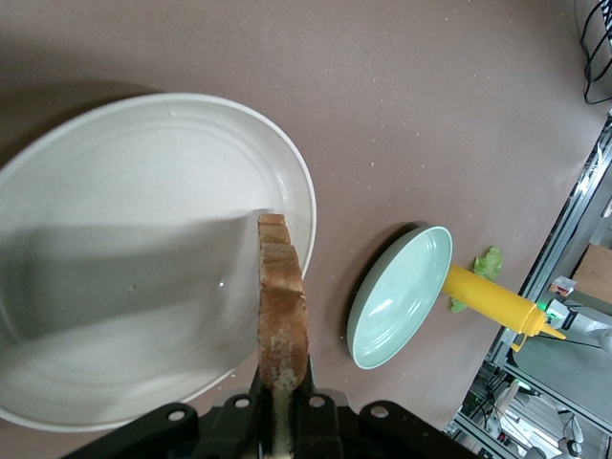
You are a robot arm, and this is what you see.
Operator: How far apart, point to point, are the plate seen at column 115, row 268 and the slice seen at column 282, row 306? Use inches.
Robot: It's about 4.4 inches.
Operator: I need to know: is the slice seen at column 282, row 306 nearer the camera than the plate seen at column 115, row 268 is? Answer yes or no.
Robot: Yes
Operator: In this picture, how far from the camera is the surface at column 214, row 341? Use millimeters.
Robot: It's about 260 millimeters away.
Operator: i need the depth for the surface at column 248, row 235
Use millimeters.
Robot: The depth is 247 millimeters.
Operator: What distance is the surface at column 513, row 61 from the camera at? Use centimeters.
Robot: I'd say 44.8 centimeters.
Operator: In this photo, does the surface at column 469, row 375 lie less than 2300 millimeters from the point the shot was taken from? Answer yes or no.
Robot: Yes
